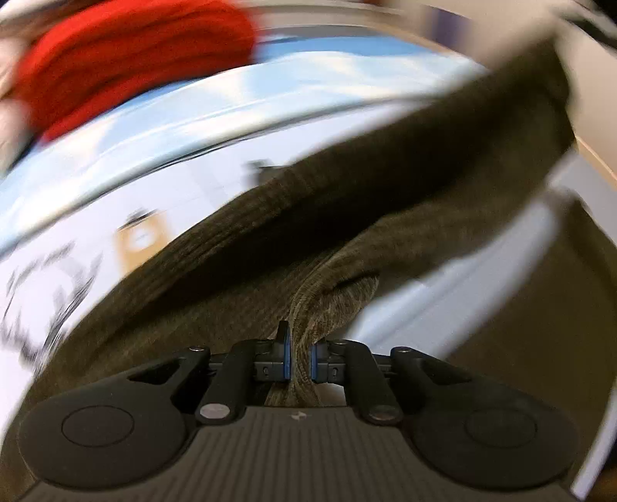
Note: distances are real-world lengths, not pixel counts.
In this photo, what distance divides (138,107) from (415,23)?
1447 mm

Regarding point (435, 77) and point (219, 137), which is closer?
point (219, 137)

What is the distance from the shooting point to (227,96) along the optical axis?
471 millimetres

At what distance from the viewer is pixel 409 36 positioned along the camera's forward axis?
3.246ft

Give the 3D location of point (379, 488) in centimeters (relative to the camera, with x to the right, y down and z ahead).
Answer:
(1.4, 4.1, 3.7)

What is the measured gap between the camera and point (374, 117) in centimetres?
45.5

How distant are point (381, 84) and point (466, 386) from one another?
0.658 metres

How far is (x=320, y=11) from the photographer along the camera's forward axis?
949 mm

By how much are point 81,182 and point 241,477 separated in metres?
0.442

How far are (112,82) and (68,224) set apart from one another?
0.367 metres

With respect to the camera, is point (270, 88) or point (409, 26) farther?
point (409, 26)

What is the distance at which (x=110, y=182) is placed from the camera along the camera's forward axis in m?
0.325

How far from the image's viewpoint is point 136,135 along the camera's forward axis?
1.289 feet

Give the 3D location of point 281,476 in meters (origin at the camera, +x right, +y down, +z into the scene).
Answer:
(-0.004, 0.040, 0.041)

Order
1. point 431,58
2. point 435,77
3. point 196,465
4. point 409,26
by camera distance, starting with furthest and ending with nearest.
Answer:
point 409,26
point 431,58
point 435,77
point 196,465

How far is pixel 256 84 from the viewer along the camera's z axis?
50.2 centimetres

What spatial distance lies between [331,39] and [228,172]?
868 mm

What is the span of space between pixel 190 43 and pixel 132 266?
19.99 inches

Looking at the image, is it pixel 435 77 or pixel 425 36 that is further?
pixel 425 36

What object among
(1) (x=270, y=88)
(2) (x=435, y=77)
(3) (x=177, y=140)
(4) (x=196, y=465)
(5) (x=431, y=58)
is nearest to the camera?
(4) (x=196, y=465)

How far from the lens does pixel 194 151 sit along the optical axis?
374 mm

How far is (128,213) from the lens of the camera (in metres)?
0.296

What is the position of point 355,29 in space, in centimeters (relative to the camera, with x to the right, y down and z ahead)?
(26.2, -109.1, 103.6)
